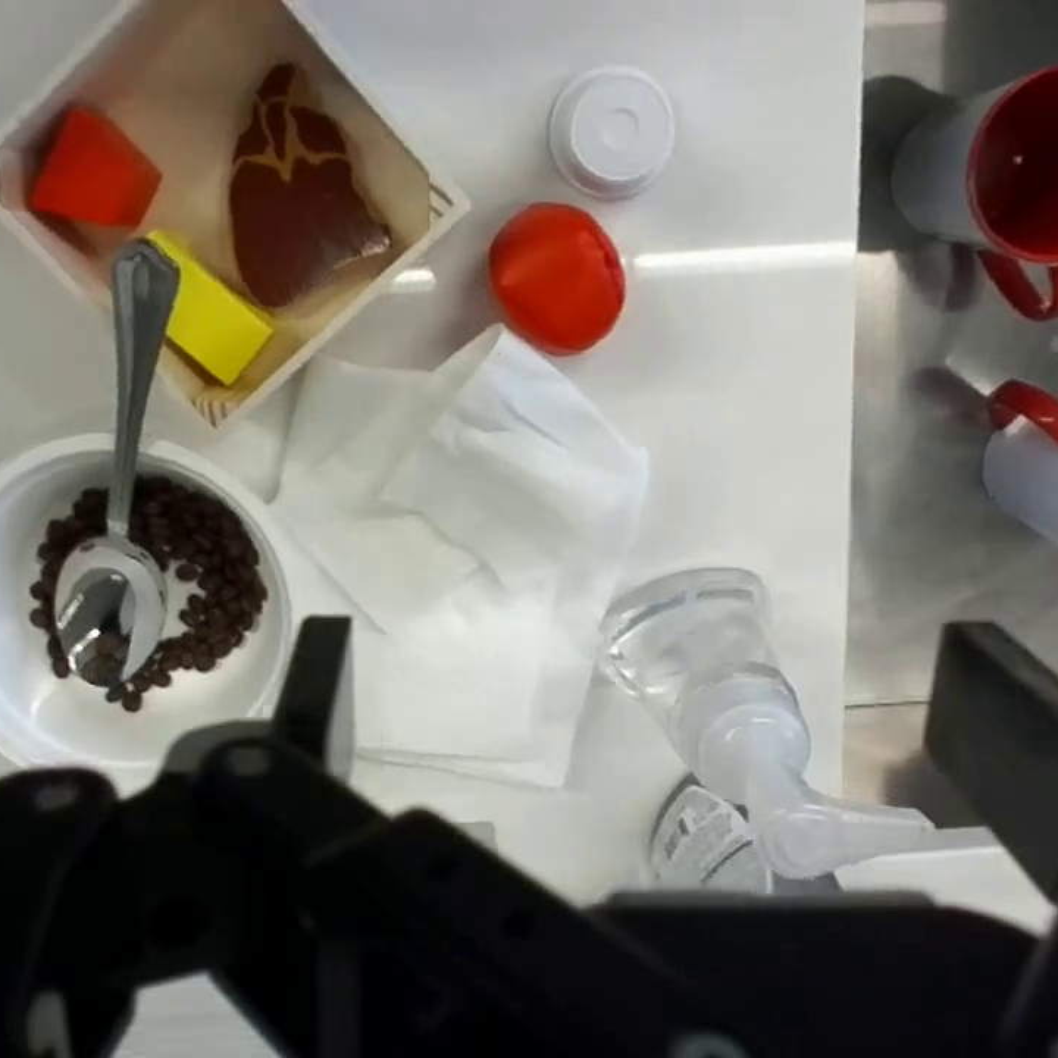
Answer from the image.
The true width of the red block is 1.7 inches.
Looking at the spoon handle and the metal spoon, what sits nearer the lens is the spoon handle.
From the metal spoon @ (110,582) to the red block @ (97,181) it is 6.6 inches.
